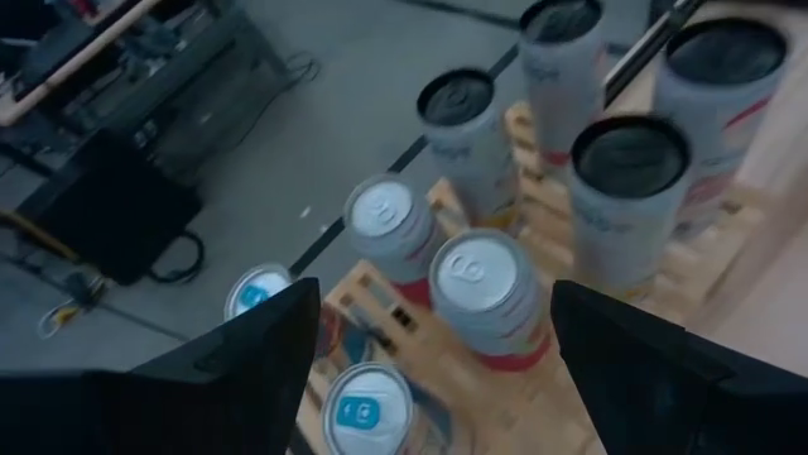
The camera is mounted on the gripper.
Horizontally, relative to the blue-topped can @ (x=265, y=279), is the silver can @ (x=722, y=70) left or right in the picture?
A. left
B. right
=> B
Which vertical direction in the frame gets the blue-topped can @ (x=265, y=279) over to the silver can @ (x=722, y=70)?
A. down
B. up
=> B
